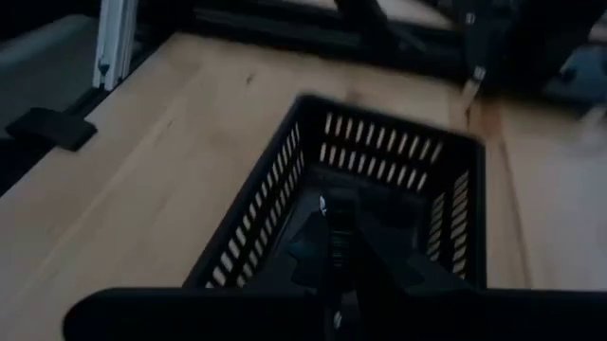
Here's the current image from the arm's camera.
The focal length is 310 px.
Q1. Which is closer to where the photo was taken from, the spot at pixel (422,117) or the spot at pixel (82,259)?
A1. spot at pixel (82,259)

Q2. Under 0.4 m from the camera, the spot at pixel (549,275)? True or false?
A2. True

Q3. Where along the depth axis is the spot at pixel (367,240), counting from the camera? I need it in m. Number only.
A3. 0.082

Q4. Which of the spot at pixel (55,179) and the spot at pixel (103,276) is at the greater distance from the camera?
A4. spot at pixel (55,179)

